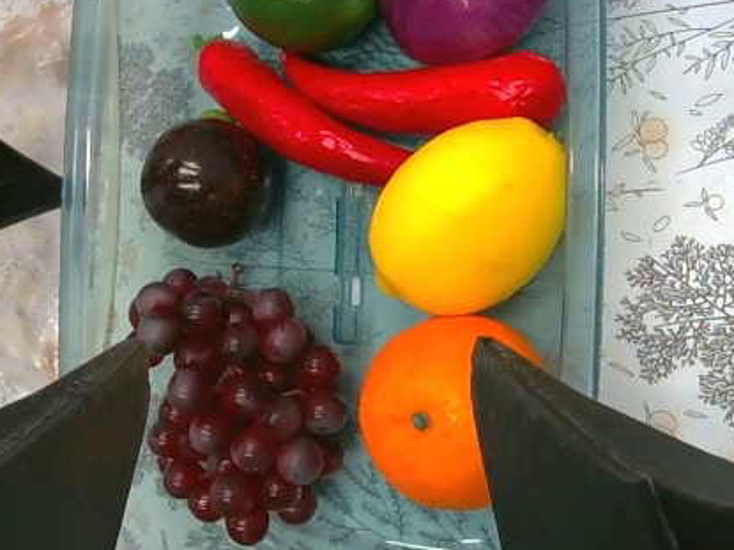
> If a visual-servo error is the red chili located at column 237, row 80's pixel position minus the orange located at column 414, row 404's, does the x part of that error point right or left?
Left.
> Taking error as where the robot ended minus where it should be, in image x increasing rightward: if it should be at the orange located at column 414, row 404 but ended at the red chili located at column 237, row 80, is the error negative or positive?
Negative.
